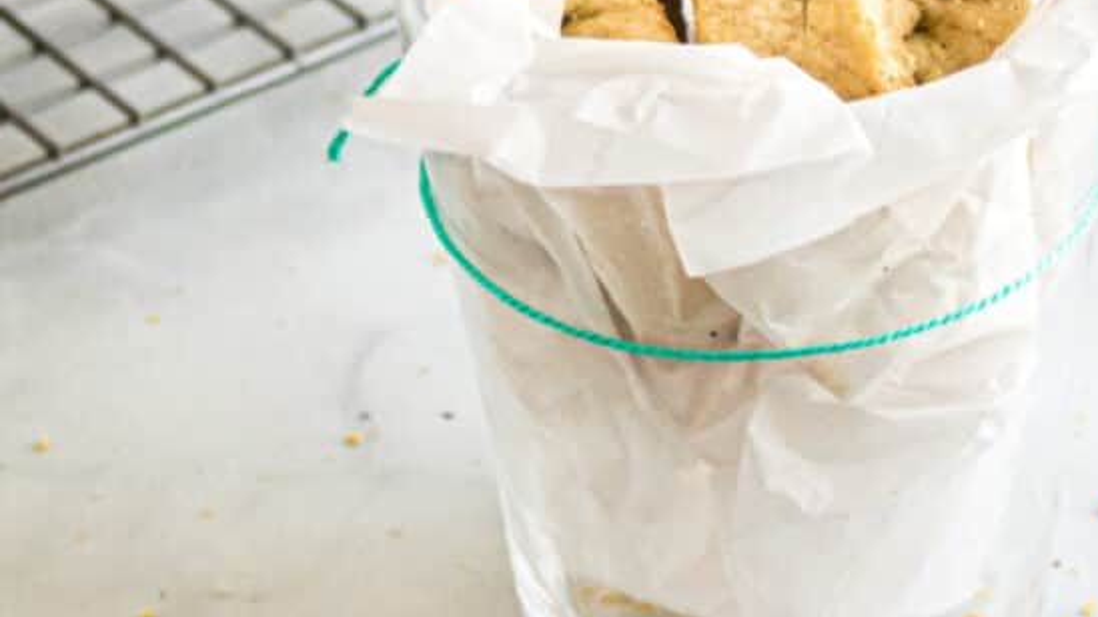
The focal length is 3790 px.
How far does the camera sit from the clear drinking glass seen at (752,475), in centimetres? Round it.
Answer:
~47 centimetres.
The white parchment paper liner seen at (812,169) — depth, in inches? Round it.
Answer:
~17 inches.
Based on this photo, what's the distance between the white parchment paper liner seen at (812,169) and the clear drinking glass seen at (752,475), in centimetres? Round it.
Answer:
~5 centimetres.
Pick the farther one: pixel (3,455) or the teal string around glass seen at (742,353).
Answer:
Pixel (3,455).
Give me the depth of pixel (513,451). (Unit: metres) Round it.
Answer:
~0.49 metres.
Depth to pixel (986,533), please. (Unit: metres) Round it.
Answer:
~0.50 metres.
